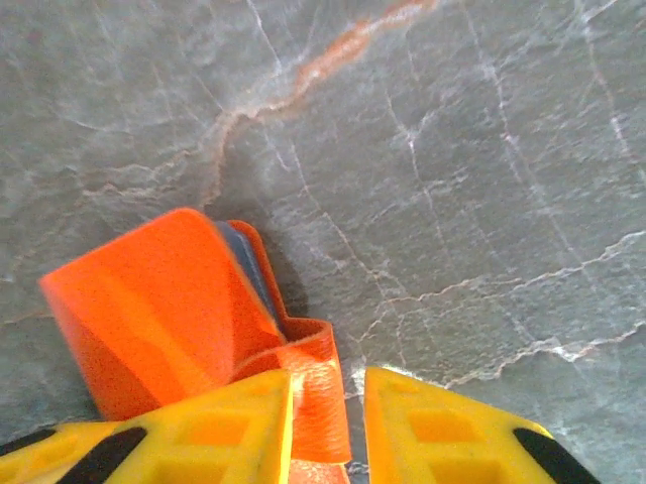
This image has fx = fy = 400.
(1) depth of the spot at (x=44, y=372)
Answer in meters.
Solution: 0.142 meters
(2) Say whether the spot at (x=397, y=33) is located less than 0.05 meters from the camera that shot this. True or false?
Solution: false
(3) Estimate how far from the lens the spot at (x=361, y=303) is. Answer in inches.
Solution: 4.0 inches
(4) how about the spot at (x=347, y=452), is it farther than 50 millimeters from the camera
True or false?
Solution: true
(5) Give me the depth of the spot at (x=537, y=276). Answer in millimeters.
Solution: 89 millimeters
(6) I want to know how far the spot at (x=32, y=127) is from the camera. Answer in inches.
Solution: 4.7 inches
